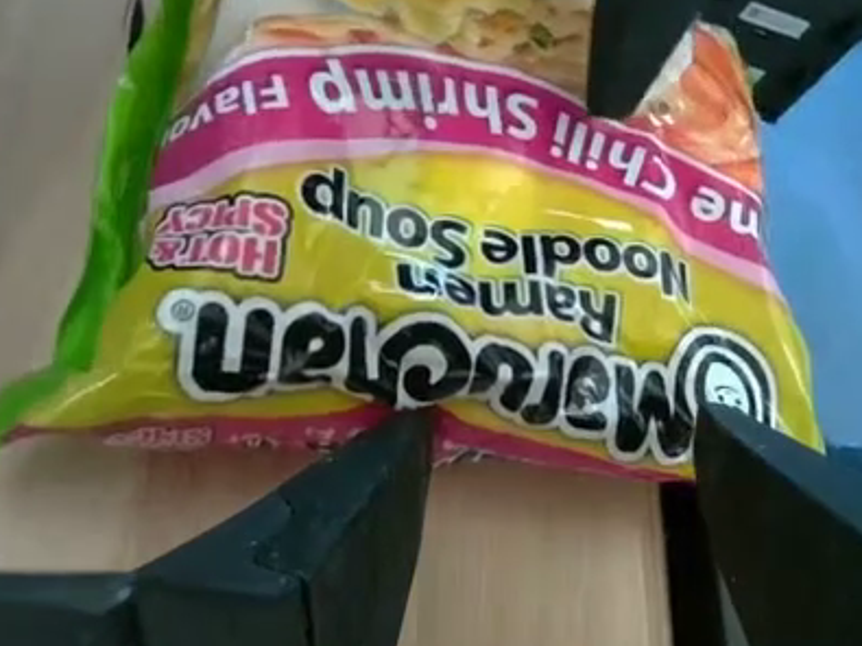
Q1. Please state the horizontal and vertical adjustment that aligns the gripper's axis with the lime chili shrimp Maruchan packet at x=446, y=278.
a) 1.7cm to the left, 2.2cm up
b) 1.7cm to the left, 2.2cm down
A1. a

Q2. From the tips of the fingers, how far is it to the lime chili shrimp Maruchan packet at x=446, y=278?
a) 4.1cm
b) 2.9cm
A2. b

